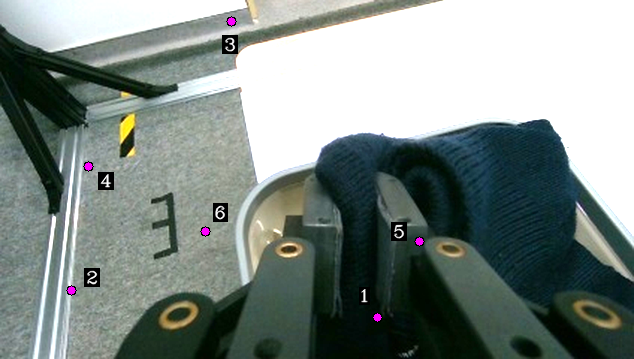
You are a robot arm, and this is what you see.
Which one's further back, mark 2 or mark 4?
Mark 4
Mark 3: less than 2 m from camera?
Yes
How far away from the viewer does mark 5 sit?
0.078 m
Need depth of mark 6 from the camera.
0.930 m
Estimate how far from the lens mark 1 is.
0.090 m
